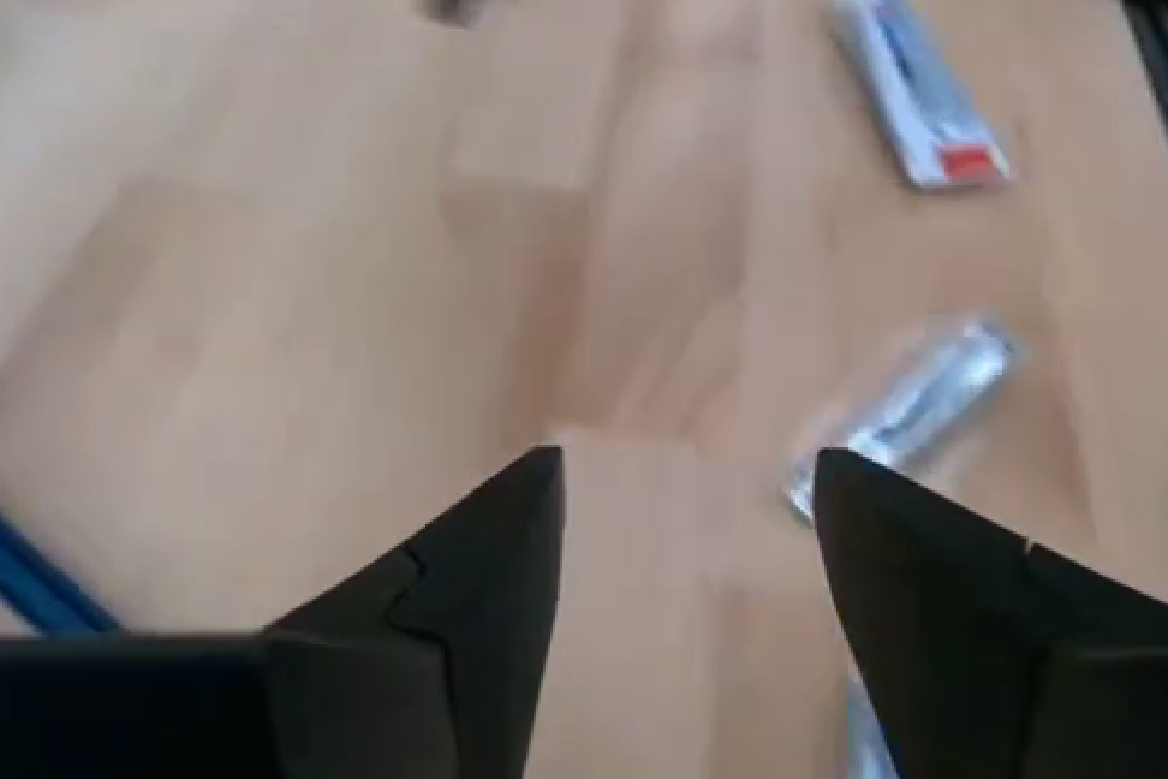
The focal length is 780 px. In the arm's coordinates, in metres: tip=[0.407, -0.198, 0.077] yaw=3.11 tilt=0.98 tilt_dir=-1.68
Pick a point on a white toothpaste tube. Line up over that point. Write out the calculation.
White toothpaste tube: pixel (936, 126)
Going straight down, the gripper lands at: (631, 646)
Gap right in the picture ~ 0.101 m
Gap up in the picture ~ 0.163 m
Picture right, in the arm's axes = (cos(yaw), sin(yaw)) = (cos(3.11), sin(3.11)) = (-1.000, 0.032)
Picture up, in the arm's axes = (-sin(yaw), cos(yaw)) = (-0.032, -1.000)
Move = gap right * picture right + gap up * picture up = 0.101 * (-1.000, 0.032) + 0.163 * (-0.032, -1.000) = (-0.106, -0.160) m
New position = tip + move = (0.407, -0.198) + (-0.106, -0.160) = (0.301, -0.358) m
Length of the move = sqrt((-0.106)**2 + (-0.160)**2) = 0.192 m
Lined up to begin with (within 0.02 m)? 0.192 >= 0.02, so no
